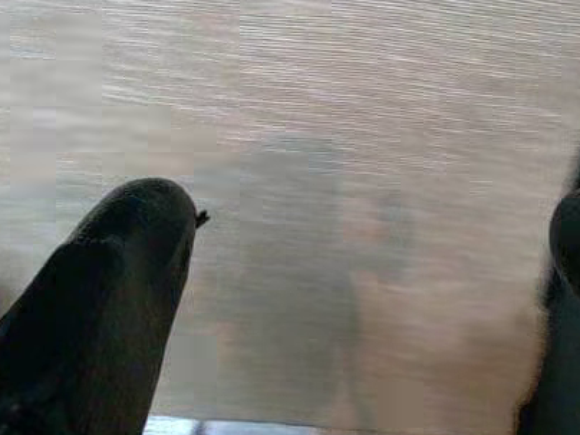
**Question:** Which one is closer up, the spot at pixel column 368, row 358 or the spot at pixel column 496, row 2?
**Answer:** spot at pixel column 496, row 2

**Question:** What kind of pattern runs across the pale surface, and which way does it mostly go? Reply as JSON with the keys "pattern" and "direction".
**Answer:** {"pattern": "fine streaky lines", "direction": "roughly horizontal, side to side"}

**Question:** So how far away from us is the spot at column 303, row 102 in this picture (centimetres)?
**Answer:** 25.5

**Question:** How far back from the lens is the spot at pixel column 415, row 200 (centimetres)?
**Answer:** 28.0

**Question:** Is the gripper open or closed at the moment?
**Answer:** The gripper is open, with a wide gap between its two fingers.

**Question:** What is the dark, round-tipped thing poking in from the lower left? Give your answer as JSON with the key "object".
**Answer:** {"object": "gripper finger"}

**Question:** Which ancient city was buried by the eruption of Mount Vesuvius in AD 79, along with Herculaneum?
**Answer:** Pompeii

